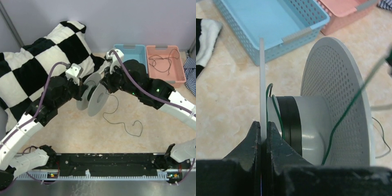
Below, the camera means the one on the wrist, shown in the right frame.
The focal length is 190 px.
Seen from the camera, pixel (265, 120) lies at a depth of 11.6 centimetres.
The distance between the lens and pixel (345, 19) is 54.1 centimetres.
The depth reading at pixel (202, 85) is 43.2 centimetres.
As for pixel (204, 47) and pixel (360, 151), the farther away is pixel (204, 47).
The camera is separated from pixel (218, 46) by 48.4 centimetres.
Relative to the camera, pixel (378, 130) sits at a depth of 48.6 centimetres.
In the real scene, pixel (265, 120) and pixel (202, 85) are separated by 37.7 centimetres, point to point.
